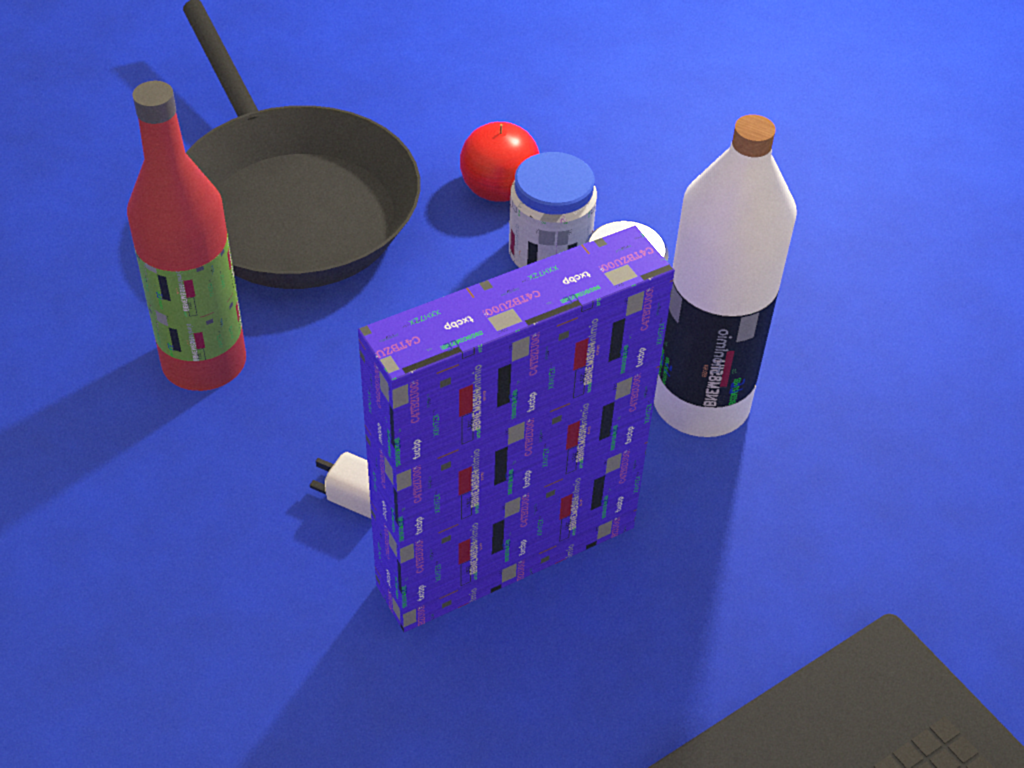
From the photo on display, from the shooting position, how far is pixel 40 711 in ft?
3.666

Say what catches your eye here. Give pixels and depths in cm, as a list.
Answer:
- pan [301,182]: 150.0 cm

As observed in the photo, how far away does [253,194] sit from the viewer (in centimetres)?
148.6

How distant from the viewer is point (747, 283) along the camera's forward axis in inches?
45.77

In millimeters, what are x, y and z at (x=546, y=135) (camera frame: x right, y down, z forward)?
(36, -260, 1564)

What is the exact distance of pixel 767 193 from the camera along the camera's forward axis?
111.9 cm

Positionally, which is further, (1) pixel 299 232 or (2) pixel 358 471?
(1) pixel 299 232

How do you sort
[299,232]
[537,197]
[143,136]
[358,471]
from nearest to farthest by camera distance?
[143,136]
[358,471]
[537,197]
[299,232]

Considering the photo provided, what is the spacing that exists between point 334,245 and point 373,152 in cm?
12.2

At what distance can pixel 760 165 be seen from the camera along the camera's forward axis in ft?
3.636

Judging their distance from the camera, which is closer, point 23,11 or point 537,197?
point 537,197

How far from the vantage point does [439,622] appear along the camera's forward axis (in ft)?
3.863

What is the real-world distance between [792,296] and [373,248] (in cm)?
40.4

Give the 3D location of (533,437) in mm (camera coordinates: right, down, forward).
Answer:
(15, 38, 1067)

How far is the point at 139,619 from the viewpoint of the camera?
117.1 centimetres

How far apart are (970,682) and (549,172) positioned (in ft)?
1.897

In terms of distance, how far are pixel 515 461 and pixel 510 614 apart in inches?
6.53

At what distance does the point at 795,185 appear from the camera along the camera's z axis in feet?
5.003
